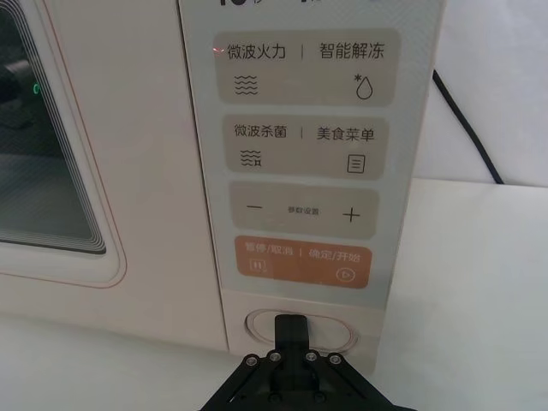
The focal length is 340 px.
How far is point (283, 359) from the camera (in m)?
0.145
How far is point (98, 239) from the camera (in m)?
0.176
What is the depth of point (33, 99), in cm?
14.3
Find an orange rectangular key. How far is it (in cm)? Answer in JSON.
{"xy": [301, 261], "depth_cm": 15.0}
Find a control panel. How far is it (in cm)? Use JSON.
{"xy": [309, 163], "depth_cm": 12.6}
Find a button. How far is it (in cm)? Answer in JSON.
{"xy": [329, 333], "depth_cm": 17.1}
